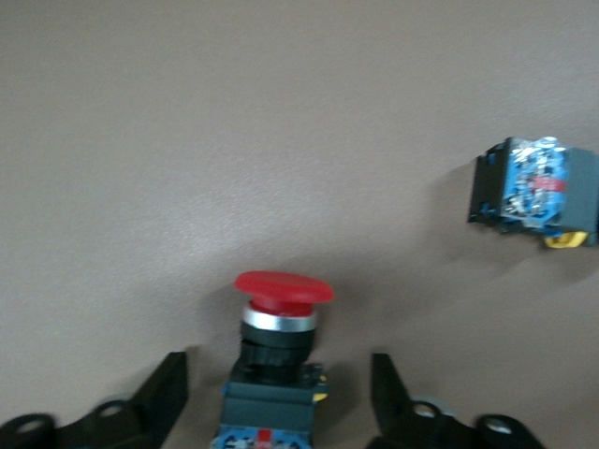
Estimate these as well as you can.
Relative to the camera, is the red button @ [282, 341] nearer than the spot at [282, 209]?
Yep.
In this photo, does the spot at [143, 401] lie less than 8 inches from the point the shot was taken from?
Yep.
From the camera, how far is the spot at [266, 293]? Report lengths in inches.
5.1 inches.
When you look at this picture and think about how far things are from the camera, which would you say is nearer, the spot at [228, 425] or the spot at [170, 35]?
The spot at [228, 425].
Please verify whether the lens is less than 9.3 inches from the spot at [282, 182].
Yep.
